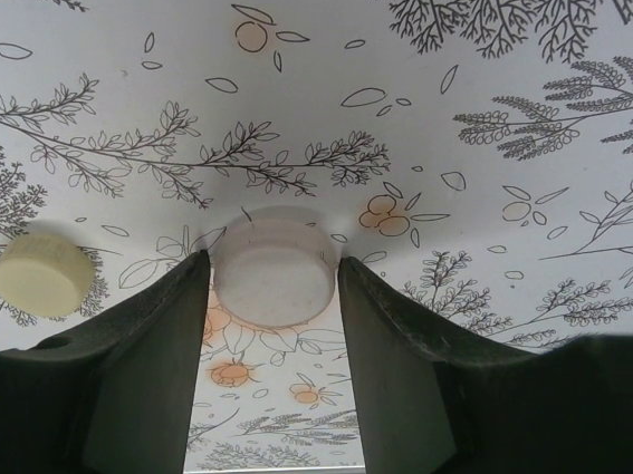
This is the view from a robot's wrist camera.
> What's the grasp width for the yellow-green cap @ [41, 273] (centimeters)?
Around 3.0 cm, I'd say.
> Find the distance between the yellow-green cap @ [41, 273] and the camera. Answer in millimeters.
Estimated at 141 mm.
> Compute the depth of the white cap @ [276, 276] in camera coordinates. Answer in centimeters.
About 13.9 cm from the camera.
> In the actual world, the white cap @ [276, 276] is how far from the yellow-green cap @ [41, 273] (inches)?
approx 3.0 in
